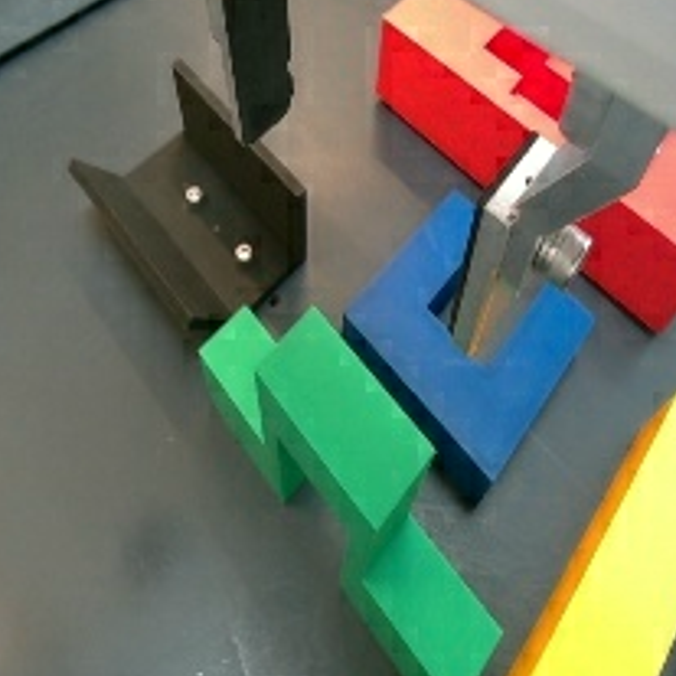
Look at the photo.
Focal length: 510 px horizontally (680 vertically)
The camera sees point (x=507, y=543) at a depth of 10.3 inches.
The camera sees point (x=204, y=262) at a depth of 12.3 inches.
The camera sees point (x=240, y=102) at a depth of 6.4 inches.
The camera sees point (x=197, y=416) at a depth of 11.0 inches.
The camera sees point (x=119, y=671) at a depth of 9.1 inches.
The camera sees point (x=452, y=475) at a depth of 10.6 inches.
